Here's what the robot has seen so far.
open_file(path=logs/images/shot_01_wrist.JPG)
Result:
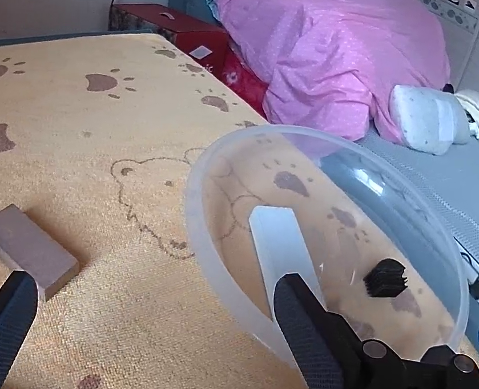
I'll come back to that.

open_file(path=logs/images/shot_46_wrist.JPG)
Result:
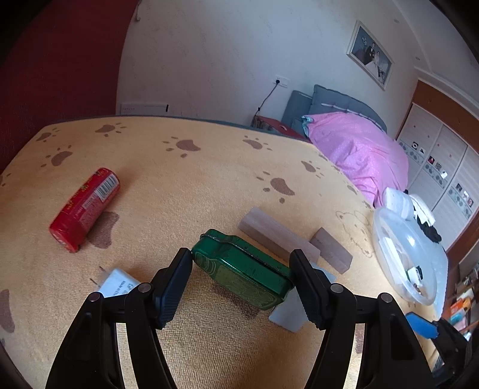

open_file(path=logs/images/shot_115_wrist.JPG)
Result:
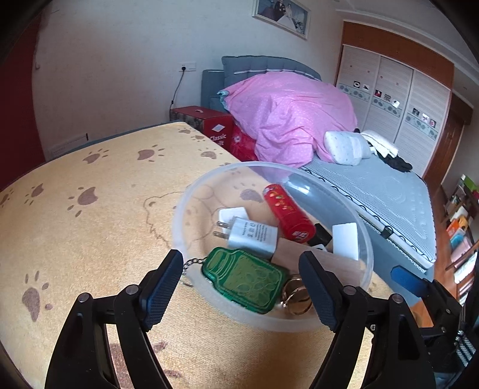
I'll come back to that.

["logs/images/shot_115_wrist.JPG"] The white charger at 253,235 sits 16.4 cm from the camera.
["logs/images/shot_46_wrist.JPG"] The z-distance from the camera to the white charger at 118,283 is 9.4 cm.
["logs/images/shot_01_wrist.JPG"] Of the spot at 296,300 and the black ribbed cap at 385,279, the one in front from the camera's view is the spot at 296,300.
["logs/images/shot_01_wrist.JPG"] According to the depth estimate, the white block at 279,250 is 22.1 cm from the camera.
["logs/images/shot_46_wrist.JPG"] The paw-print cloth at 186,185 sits 21.7 cm from the camera.
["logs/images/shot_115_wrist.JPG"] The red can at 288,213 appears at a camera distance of 18.9 cm.
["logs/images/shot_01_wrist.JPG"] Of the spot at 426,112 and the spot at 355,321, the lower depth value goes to the spot at 355,321.
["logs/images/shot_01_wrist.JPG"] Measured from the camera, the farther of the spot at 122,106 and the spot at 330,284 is the spot at 122,106.
